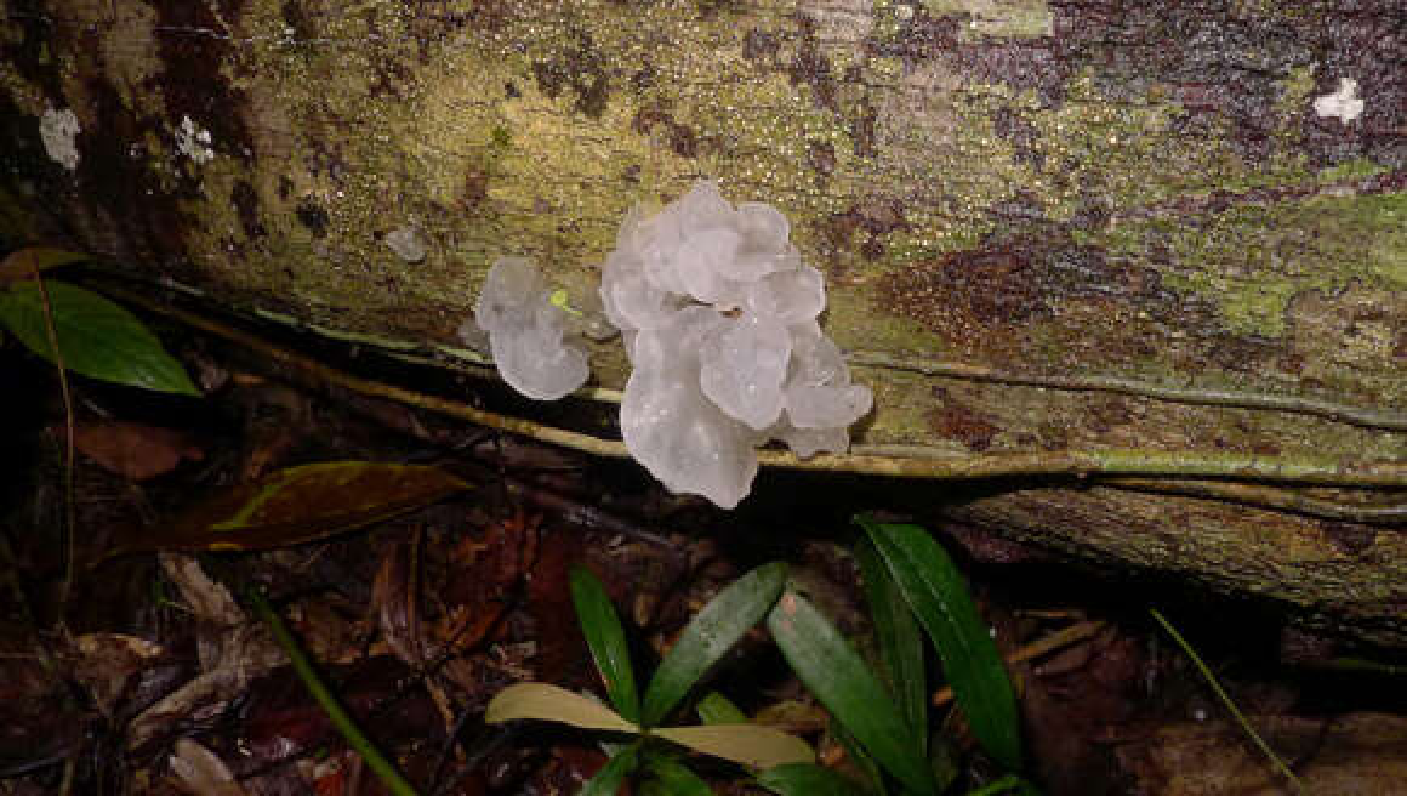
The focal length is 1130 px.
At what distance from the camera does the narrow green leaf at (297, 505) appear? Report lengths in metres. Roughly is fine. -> 0.28 metres
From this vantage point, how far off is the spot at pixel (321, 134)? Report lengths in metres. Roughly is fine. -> 0.21 metres
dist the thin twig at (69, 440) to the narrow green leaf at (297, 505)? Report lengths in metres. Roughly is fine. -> 0.07 metres
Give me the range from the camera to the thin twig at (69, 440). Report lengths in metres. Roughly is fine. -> 0.30 metres
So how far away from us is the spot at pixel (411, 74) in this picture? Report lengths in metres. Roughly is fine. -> 0.21 metres
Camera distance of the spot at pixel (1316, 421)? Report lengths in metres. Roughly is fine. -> 0.19 metres
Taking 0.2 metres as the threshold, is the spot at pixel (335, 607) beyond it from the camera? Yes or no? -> yes
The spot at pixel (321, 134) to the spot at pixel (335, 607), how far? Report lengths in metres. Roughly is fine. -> 0.16 metres
